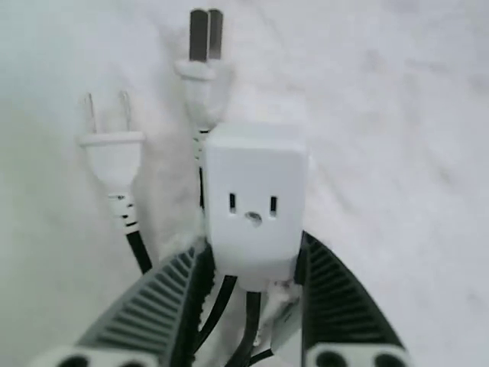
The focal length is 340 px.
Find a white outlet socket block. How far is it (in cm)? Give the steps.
Pixel: (255, 162)
Endpoints: (205, 207), (303, 207)
Span in the image = 303 − 205 = 98 px
Real span ≈ 3.0 cm
Distance from the camera = focal length × real span / span in the image = 340 × 3.0 / 98 = 10.4 cm
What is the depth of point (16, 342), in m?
0.186
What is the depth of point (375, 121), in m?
0.131
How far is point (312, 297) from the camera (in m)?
0.093
